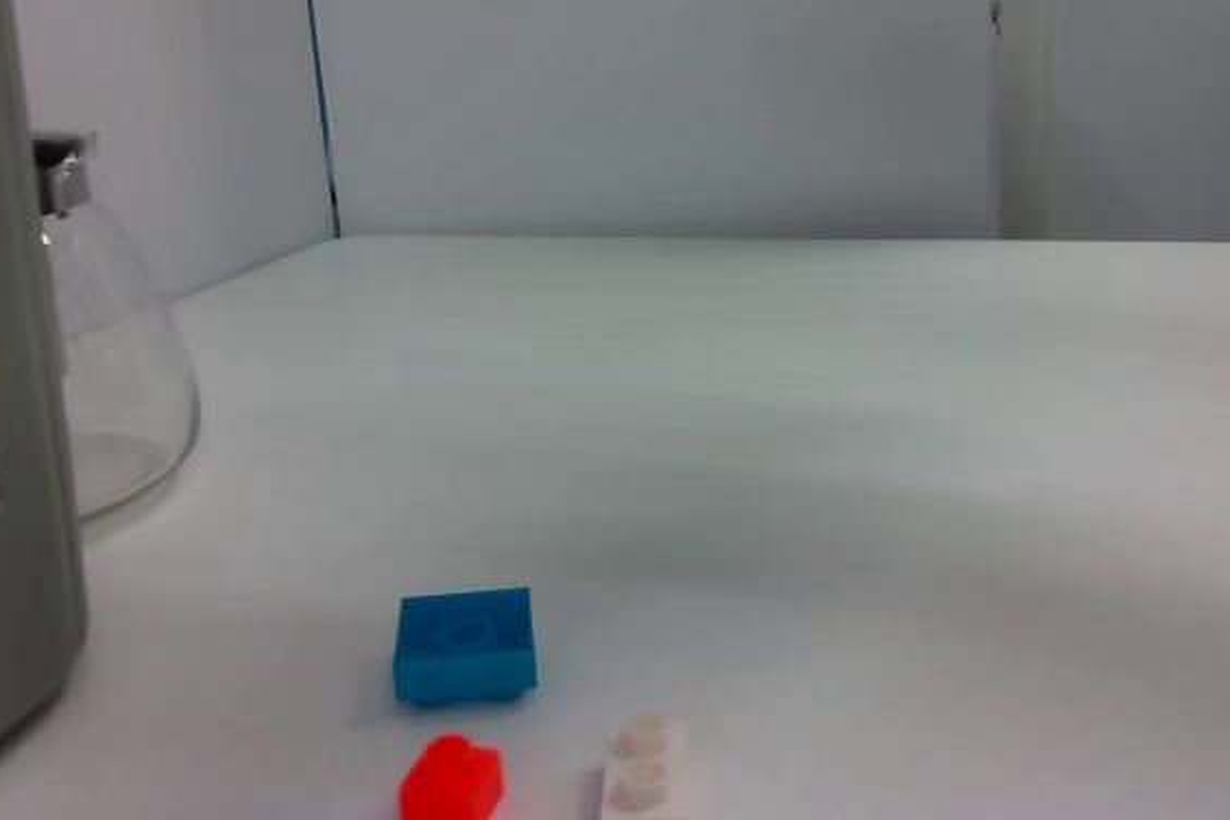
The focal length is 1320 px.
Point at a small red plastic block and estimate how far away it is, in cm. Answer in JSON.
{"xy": [452, 781], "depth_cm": 25.5}
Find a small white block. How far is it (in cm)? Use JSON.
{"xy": [646, 766], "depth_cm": 25.4}
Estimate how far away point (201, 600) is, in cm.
36.0
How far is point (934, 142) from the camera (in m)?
0.722
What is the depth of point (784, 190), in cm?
75.4
